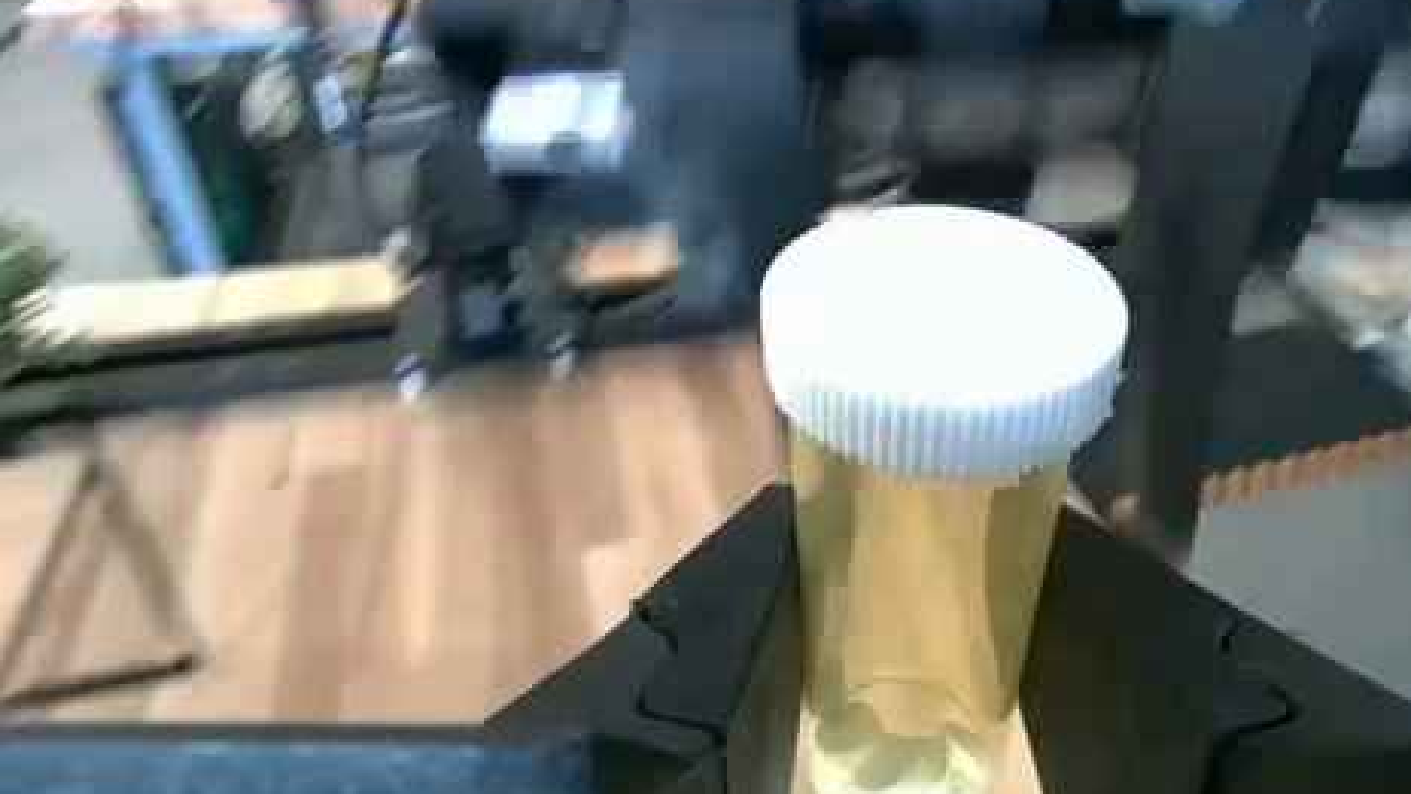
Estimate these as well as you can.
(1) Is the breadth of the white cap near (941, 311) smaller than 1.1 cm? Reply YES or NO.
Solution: NO
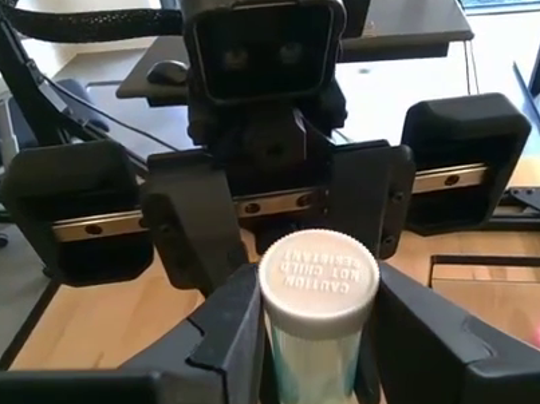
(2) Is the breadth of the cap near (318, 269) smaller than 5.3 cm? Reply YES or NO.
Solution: YES
